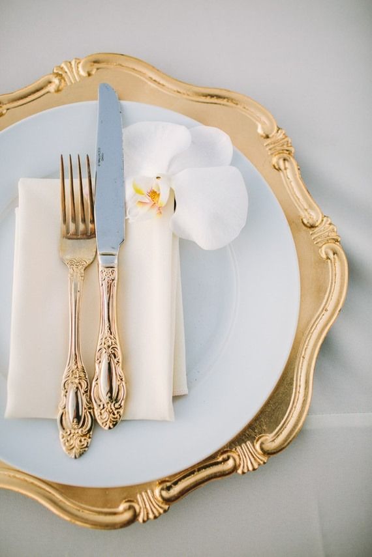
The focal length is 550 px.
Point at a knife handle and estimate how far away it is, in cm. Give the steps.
Pixel: (108, 356)
Endpoints: (107, 266), (108, 428)
Size in the image = sqrt((108 - 107)^2 + (428 - 266)^2) = 162 px
Real size ≈ 10.9 cm
Depth = focal length * real size / size in the image = 550 * 10.9 / 162 = 37.0 cm
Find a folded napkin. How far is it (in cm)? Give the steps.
Pixel: (134, 311)
Endpoints: (19, 184), (158, 419)
Size in the image = sqrt((158 - 19)^2 + (419 - 184)^2) = 273 px
Real size ≈ 18.8 cm
Depth = focal length * real size / size in the image = 550 * 18.8 / 273 = 37.9 cm
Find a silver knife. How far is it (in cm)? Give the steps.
Pixel: (107, 258)
Endpoints: (107, 427), (109, 86)
Size in the image = sqrt((109 - 107)^2 + (427 - 86)^2) = 341 px
Real size ≈ 23.5 cm
Depth = focal length * real size / size in the image = 550 * 23.5 / 341 = 37.9 cm
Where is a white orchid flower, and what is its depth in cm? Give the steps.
Pixel: (186, 179)
Endpoints: (124, 128), (239, 230)
Size in the image = sqrt((239 - 124)^2 + (230 - 128)^2) = 154 px
Real size ≈ 10.7 cm
Depth = focal length * real size / size in the image = 550 * 10.7 / 154 = 38.2 cm
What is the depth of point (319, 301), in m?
0.407
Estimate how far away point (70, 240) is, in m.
0.384
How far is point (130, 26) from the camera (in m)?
0.469
